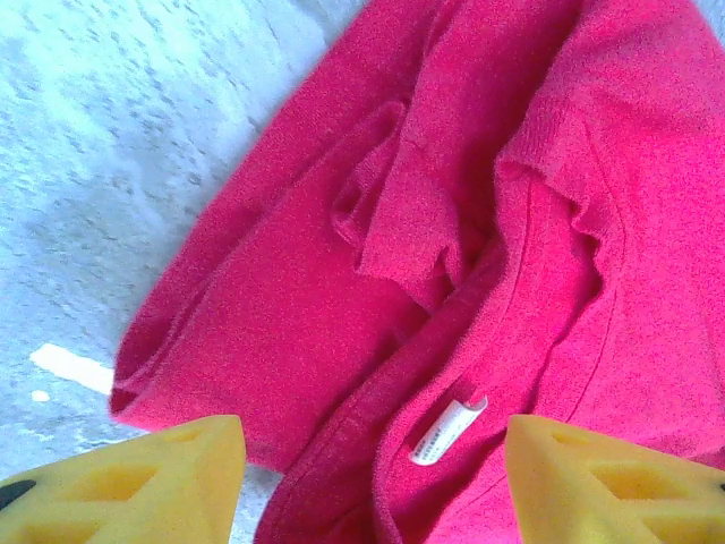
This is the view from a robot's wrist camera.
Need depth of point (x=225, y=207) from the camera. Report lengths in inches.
5 in
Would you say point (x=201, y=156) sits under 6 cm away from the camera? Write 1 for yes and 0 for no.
0
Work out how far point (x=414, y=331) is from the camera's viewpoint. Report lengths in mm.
147 mm
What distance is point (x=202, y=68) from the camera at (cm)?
11 cm
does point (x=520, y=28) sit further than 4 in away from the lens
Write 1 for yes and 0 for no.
1
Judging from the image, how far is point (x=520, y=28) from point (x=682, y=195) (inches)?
3 in
